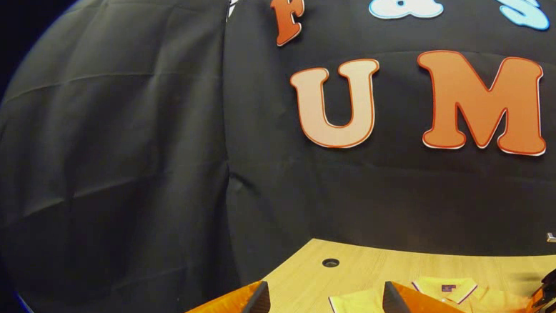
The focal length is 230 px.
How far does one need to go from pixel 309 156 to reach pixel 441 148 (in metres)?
0.404

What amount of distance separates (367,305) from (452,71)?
669 mm

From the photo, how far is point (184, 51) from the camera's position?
744 millimetres

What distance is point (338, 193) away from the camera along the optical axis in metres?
0.688

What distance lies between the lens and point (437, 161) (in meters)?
0.468

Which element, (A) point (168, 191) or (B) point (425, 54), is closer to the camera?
(B) point (425, 54)

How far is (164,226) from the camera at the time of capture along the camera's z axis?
664mm

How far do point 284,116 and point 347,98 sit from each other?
0.752 feet

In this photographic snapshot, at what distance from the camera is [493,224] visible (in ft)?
1.258

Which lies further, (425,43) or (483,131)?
(425,43)

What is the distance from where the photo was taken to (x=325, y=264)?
0.601 meters

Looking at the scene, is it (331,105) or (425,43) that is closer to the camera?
(425,43)

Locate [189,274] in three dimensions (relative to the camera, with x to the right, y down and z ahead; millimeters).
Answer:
(-350, 457, 686)

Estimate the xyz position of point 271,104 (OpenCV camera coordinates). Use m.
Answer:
(-0.026, -0.204, 0.780)

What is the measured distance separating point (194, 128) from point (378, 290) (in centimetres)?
81.7

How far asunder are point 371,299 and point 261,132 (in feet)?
2.233

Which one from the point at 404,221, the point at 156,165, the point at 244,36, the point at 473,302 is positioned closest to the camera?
the point at 473,302

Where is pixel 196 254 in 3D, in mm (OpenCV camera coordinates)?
(-316, 381, 726)

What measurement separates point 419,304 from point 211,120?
87.1 centimetres

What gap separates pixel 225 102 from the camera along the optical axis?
878 millimetres

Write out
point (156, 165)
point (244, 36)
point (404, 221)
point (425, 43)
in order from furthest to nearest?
point (244, 36) → point (156, 165) → point (404, 221) → point (425, 43)

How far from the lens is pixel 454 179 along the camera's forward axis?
17.77 inches

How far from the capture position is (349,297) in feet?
1.383
